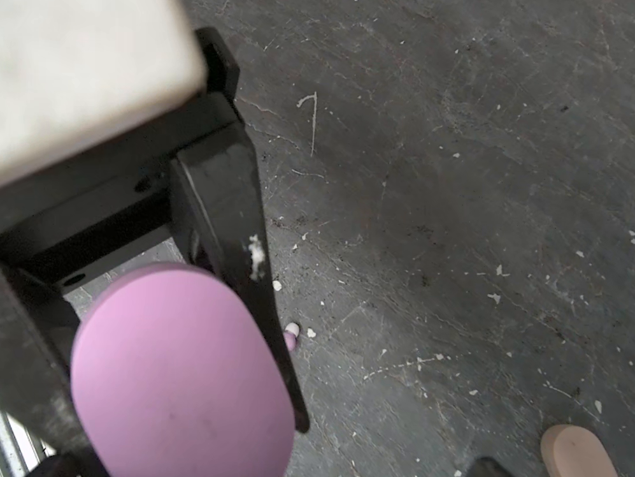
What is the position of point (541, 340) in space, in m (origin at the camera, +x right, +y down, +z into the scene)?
(0.192, 0.083, 0.396)

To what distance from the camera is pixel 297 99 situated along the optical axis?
0.444 m

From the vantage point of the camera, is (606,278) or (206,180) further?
(606,278)

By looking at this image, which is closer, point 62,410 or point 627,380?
point 62,410

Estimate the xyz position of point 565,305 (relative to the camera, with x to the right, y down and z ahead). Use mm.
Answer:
(218, 55, 405)

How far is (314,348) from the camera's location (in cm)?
38.1

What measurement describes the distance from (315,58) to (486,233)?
241 millimetres

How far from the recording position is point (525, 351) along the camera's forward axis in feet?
1.288

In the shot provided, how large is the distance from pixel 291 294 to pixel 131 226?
0.922 ft

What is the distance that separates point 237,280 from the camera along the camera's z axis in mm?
106

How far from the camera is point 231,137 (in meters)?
0.103

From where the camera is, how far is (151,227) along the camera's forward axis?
121 mm

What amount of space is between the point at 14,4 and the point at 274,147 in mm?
382

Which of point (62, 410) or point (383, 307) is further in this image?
point (383, 307)

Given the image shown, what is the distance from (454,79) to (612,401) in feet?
1.016

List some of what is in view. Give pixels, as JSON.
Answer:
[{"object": "lilac case", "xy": [179, 404]}]

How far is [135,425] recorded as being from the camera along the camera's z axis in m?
0.086

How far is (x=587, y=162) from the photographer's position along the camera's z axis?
443mm
